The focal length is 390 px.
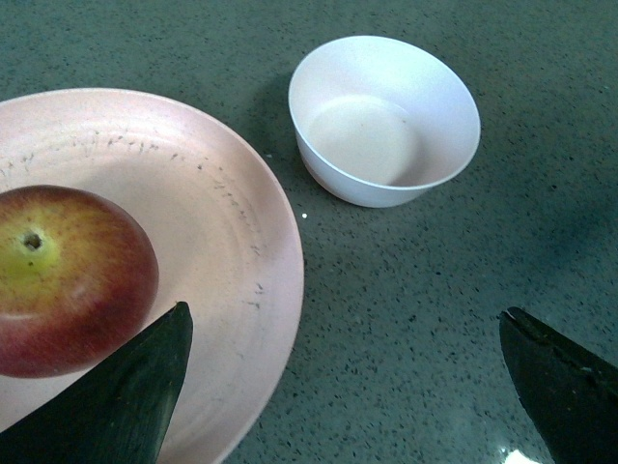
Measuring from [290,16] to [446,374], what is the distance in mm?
302

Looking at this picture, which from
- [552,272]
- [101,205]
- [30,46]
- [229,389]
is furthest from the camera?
[30,46]

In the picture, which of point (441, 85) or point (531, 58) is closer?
point (441, 85)

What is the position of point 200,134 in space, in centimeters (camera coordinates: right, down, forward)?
(-6.6, -6.3, 23.6)

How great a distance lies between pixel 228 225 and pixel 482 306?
0.527 feet

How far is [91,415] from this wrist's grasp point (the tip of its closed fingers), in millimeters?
60

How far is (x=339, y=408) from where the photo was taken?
0.198 meters

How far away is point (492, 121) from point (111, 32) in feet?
0.996

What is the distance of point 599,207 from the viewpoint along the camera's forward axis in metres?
0.277

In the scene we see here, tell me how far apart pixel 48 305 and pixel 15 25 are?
0.265m

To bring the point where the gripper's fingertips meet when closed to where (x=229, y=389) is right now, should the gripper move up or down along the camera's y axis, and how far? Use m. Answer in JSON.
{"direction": "down", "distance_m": 0.052}

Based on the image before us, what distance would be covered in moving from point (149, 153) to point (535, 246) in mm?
260

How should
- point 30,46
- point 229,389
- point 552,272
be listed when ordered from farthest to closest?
point 30,46 > point 552,272 > point 229,389

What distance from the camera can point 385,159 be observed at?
267 millimetres

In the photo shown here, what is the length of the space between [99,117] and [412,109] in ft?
0.682

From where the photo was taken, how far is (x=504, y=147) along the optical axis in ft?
0.956

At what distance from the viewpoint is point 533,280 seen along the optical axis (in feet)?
0.805

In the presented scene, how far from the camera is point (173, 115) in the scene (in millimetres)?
234

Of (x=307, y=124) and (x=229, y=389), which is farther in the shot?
(x=307, y=124)

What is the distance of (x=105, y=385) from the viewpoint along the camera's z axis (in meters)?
0.070

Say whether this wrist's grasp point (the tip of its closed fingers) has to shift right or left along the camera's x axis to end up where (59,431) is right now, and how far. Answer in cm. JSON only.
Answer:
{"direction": "left", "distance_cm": 4.8}

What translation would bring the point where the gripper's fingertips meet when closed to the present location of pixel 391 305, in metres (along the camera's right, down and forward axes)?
(0.040, 0.018, 0.124)

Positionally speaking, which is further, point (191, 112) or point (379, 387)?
point (191, 112)

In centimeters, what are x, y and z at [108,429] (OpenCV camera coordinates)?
(-3.5, 3.4, 6.7)

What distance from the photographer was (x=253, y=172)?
224 millimetres

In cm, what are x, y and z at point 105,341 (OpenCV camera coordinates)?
(-8.0, 4.1, 15.1)

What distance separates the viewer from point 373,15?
341mm
